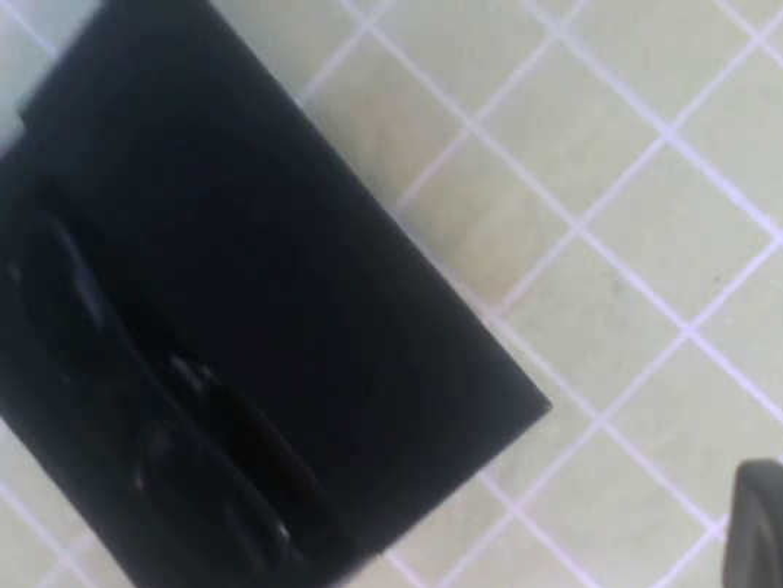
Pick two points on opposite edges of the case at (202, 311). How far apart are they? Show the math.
Physical span ≈ 13.1 cm
Opposite edges: (33, 455), (357, 181)
Span in pixels = √((357 - 33)² + (455 - 181)²) = 424 px
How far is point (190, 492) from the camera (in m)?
0.263
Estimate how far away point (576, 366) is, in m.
0.288
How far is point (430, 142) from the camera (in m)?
0.294
